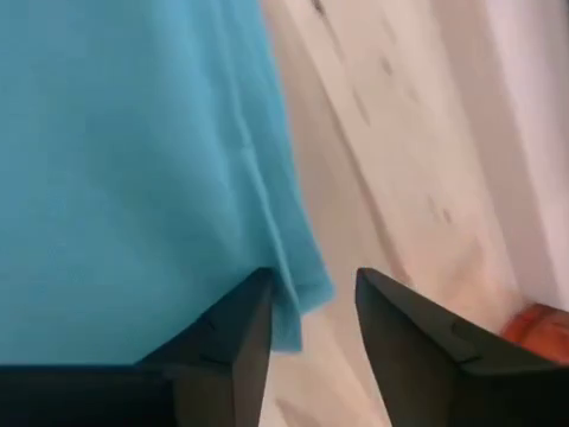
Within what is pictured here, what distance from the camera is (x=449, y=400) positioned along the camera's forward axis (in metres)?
0.060

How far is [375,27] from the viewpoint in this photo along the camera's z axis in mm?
143

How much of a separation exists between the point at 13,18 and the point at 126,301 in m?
0.079

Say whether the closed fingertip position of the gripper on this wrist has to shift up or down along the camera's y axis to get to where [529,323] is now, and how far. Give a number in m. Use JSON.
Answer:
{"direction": "down", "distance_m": 0.039}

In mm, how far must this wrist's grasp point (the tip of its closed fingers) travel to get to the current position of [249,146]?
45

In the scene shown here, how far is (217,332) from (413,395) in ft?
0.127

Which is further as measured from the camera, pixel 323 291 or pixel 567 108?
pixel 567 108

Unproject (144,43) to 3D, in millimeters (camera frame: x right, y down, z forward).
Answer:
(-38, -46, 102)

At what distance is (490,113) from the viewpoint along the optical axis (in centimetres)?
17.6

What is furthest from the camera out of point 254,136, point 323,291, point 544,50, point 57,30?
point 544,50

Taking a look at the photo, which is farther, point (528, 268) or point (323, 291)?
point (528, 268)

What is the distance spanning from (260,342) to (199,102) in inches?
2.71

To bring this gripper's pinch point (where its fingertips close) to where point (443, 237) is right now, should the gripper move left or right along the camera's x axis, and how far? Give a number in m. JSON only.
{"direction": "right", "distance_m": 0.064}

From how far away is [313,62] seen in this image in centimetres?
13.5

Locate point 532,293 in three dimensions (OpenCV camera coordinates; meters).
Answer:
(0.138, 0.045, 0.213)

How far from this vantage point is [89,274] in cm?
10.6

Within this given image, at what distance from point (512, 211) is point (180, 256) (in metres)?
0.167

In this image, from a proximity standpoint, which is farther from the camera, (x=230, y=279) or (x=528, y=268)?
(x=528, y=268)

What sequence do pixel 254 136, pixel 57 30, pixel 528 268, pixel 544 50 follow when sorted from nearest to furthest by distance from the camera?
1. pixel 57 30
2. pixel 254 136
3. pixel 544 50
4. pixel 528 268

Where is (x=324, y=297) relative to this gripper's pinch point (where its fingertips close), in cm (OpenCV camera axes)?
(0.7, 1.4, 4.3)

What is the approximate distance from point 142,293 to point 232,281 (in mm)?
27

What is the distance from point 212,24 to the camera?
0.356 ft

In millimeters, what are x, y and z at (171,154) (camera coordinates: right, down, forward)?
(-32, -17, 109)

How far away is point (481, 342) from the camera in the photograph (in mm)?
64

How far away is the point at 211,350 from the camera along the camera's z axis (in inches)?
2.37

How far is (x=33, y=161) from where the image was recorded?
3.86 inches
